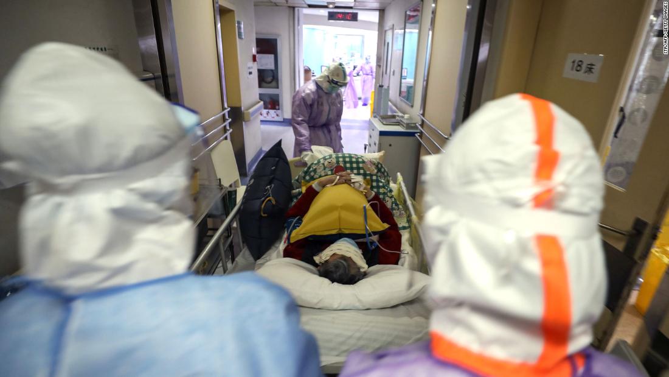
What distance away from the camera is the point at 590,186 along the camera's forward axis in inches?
20.8

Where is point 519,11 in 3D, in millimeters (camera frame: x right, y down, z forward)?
(1058, -1015, 1893)

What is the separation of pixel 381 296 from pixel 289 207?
106 centimetres

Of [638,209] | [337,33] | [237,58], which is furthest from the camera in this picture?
[337,33]

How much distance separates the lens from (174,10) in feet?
8.09

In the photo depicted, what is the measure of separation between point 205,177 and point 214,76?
1.70 metres

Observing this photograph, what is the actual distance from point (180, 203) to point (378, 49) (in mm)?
7095

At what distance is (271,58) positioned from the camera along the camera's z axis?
7.21 meters

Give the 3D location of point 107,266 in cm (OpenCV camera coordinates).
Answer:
(-40, 14, 58)

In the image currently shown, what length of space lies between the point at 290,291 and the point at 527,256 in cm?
111

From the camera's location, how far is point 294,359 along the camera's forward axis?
2.20 feet

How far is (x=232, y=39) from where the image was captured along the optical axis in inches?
164

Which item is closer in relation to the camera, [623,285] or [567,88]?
[623,285]

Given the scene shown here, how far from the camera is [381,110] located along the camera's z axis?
470cm

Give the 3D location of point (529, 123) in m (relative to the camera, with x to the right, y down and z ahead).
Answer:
(0.31, -0.10, 0.53)

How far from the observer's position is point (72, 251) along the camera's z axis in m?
0.56

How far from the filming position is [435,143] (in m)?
3.04

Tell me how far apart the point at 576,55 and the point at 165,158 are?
73.7 inches

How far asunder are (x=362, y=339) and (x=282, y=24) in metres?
6.98

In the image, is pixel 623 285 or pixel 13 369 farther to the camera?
pixel 623 285

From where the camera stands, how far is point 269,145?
20.4 ft

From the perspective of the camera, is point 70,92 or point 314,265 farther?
point 314,265

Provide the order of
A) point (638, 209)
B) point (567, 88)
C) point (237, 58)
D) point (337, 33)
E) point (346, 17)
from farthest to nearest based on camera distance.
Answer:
point (337, 33)
point (346, 17)
point (237, 58)
point (567, 88)
point (638, 209)
